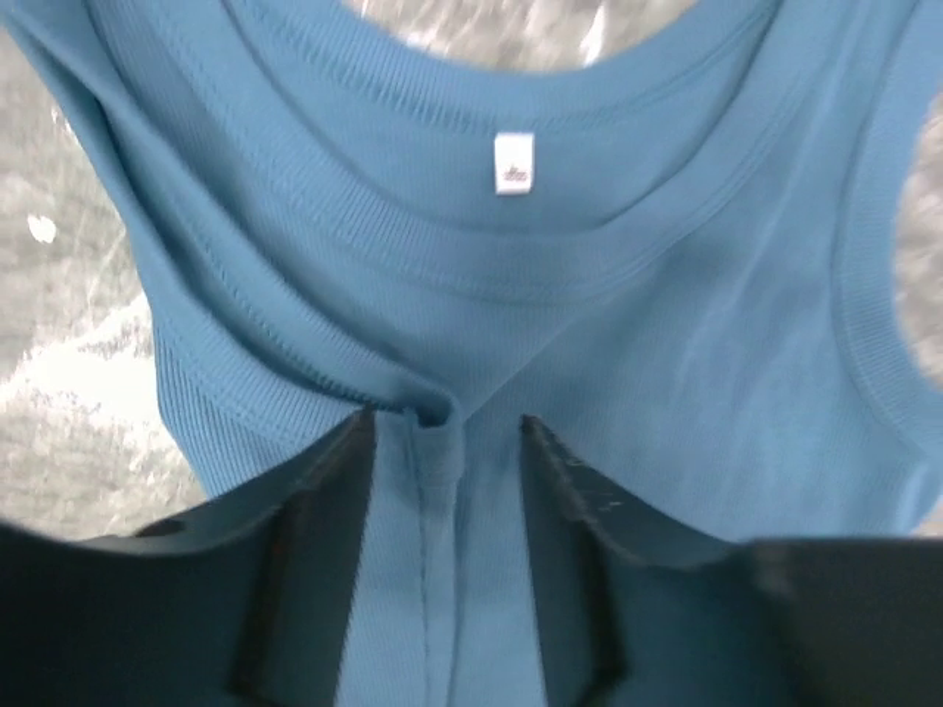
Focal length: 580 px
After swapping the positions of the small white tag at pixel (512, 146) and the armhole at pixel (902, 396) in an editor, which side of the armhole is the small white tag at pixel (512, 146) on, right or left? Answer: Right
If the camera image were mistakenly flipped horizontally, would the armhole appear to the right or left of the gripper? Answer: Left
